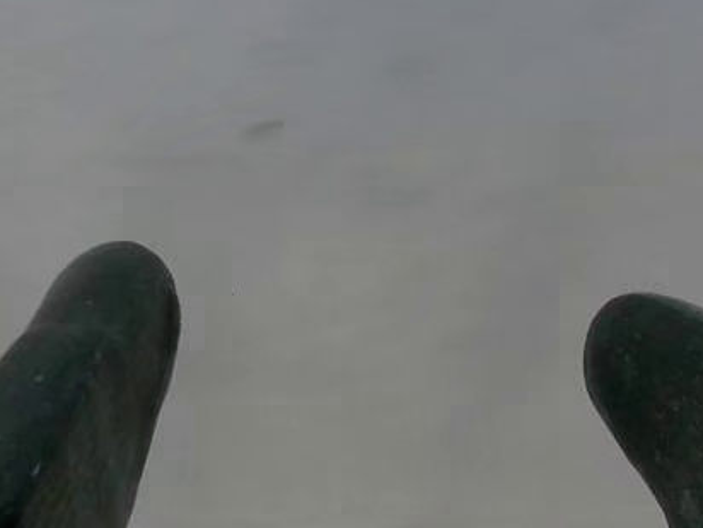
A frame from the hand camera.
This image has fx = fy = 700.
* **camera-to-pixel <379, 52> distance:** 434mm
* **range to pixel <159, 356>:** 91mm
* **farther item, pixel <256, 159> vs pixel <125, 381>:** pixel <256, 159>
